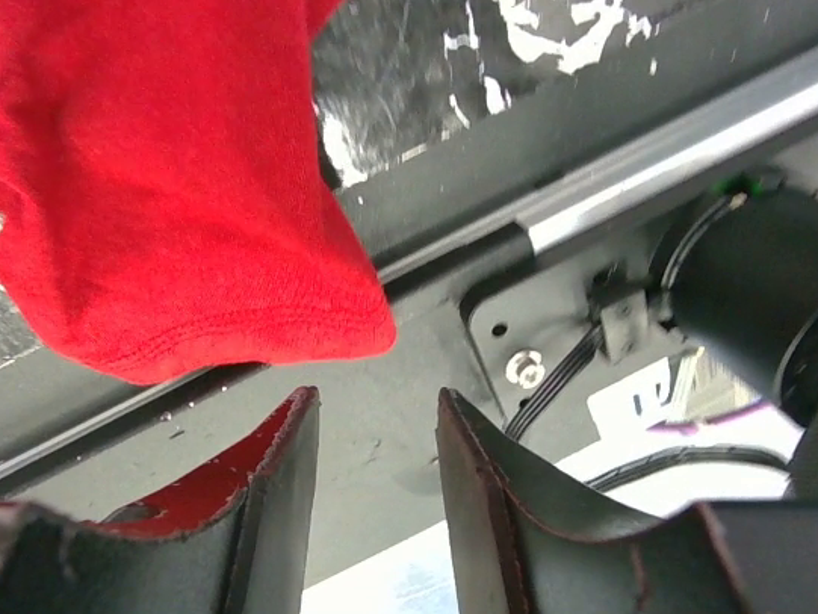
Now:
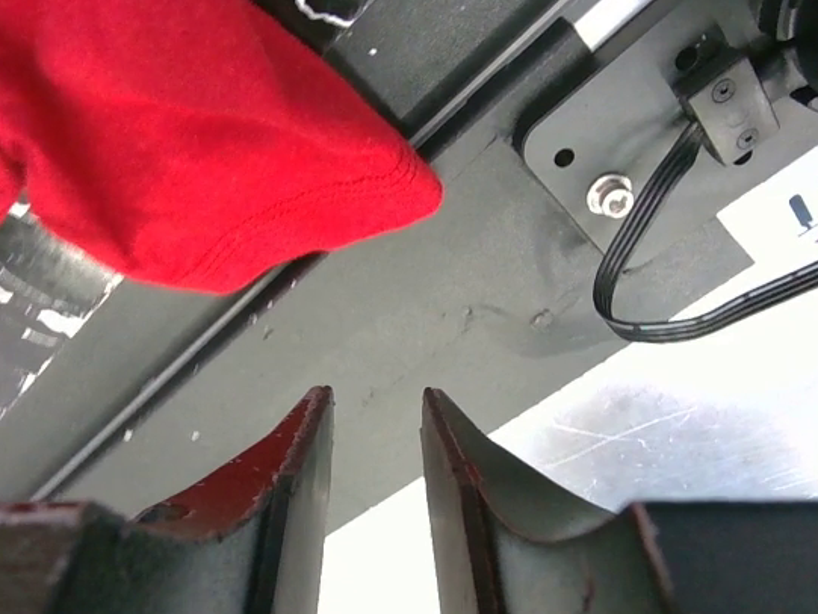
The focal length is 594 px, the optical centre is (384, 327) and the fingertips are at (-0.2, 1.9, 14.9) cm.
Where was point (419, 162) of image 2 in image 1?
[387, 306]
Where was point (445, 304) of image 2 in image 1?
[359, 433]
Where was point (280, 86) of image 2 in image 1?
[309, 215]
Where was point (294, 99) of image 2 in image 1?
[316, 229]
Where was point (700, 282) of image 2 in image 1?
[562, 448]
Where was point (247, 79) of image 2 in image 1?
[283, 203]
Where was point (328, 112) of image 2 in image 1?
[343, 248]
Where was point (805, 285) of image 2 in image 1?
[655, 467]
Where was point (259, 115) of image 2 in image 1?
[276, 233]
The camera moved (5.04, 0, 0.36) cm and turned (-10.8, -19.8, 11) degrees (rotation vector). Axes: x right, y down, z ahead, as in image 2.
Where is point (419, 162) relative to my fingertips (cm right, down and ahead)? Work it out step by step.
Same point in image 1: (387, 306)
Lens distortion: small
With the camera's turn undone = (387, 306) rotated by (10.8, 19.8, -11) degrees = (587, 165)
Disparity in x = 587 − 419 = 168 px
Pixels from centre = 587 − 384 = 203 px
Depth = (focal length × move right − pixels from centre × move ahead) ÷ disparity = (594 × 5.04 − 203 × 0.36) ÷ 168 = (2993.76 − 73.08) ÷ 168 = 2920.68 ÷ 168 = 17.4 cm
Right of the camera = (x − centre x) × depth ÷ focal length = (419 − 384) × 17.4 ÷ 594 = 1.0 cm
Down from the camera = (y − centre y) × depth ÷ focal length = (162 − 327) × 17.4 ÷ 594 = -4.8 cm
From the fingertips = (right, down, depth) − fingertips = (1.0, -4.8, 17.4) − (-0.2, 1.9, 14.9) = (1.2, -6.7, 2.5) cm
Between the fingers? no
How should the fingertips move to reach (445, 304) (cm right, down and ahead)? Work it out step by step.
Same point in image 1: (359, 433)
Lens distortion: small
With the camera's turn undone = (359, 433) rotated by (10.8, 19.8, -11) degrees = (579, 304)
Disparity in x = 579 − 445 = 134 px
Pixels from centre = 579 − 384 = 195 px
Depth = (focal length × move right − pixels from centre × move ahead) ÷ disparity = (594 × 5.04 − 195 × 0.36) ÷ 134 = (2993.76 − 70.2) ÷ 134 = 2923.56 ÷ 134 = 21.8 cm
Right of the camera = (x − centre x) × depth ÷ focal length = (445 − 384) × 21.8 ÷ 594 = 2.2 cm
Down from the camera = (y − centre y) × depth ÷ focal length = (304 − 327) × 21.8 ÷ 594 = -0.8 cm
From the fingertips = (right, down, depth) − fingertips = (2.2, -0.8, 21.8) − (-0.2, 1.9, 14.9) = (2.4, -2.7, 6.9) cm
Between the fingers? no
